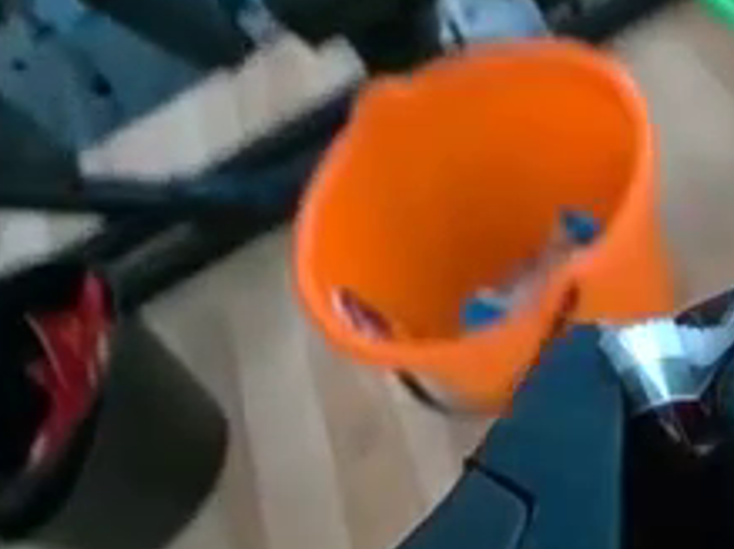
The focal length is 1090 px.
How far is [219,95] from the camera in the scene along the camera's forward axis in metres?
0.853

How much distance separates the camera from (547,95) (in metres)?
0.500

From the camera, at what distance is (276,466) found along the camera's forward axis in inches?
24.21

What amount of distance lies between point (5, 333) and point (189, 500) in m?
0.140

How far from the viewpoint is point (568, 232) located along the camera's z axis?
549 mm

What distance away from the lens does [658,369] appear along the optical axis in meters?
0.093

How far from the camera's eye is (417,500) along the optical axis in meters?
0.554

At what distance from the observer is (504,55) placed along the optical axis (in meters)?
0.499

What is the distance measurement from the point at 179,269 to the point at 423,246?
0.788ft

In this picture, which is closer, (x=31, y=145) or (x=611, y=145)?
(x=31, y=145)

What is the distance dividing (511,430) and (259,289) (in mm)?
626

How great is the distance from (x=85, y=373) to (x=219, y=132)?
242 millimetres

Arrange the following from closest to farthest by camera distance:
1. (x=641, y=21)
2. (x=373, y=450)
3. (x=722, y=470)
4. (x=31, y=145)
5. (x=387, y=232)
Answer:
(x=722, y=470), (x=31, y=145), (x=387, y=232), (x=373, y=450), (x=641, y=21)

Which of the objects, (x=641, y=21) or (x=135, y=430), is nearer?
(x=135, y=430)

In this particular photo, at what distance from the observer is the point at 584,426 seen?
3.23 inches

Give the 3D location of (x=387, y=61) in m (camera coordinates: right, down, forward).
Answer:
(0.013, -0.121, 0.625)

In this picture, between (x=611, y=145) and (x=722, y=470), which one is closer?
(x=722, y=470)

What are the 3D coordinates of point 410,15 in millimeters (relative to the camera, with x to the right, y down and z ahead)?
(25, -144, 605)

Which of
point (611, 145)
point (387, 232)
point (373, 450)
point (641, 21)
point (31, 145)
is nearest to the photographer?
point (31, 145)

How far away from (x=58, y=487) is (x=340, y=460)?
0.136 m

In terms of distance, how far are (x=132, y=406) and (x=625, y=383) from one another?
1.617 ft

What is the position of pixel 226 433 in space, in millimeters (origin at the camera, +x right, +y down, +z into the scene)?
(-75, 88, 645)

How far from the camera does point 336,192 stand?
0.513m
